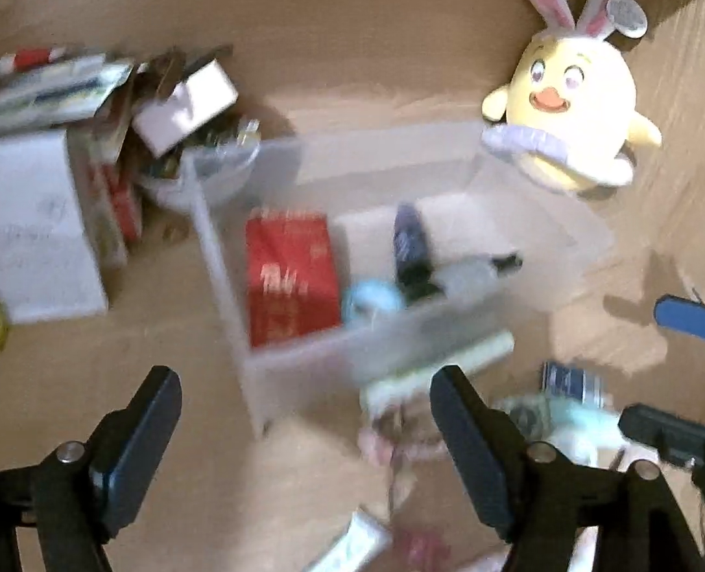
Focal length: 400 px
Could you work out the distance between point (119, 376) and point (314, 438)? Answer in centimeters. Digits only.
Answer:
12.3
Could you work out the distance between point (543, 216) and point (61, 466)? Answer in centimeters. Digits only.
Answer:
33.1
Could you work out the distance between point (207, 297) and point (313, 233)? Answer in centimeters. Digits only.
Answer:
8.5
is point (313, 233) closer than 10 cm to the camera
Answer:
No
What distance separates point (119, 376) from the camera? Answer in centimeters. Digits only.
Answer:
20.7
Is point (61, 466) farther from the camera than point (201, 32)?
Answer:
No
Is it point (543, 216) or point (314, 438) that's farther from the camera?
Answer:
point (543, 216)
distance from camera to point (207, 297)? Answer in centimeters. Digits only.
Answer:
25.7
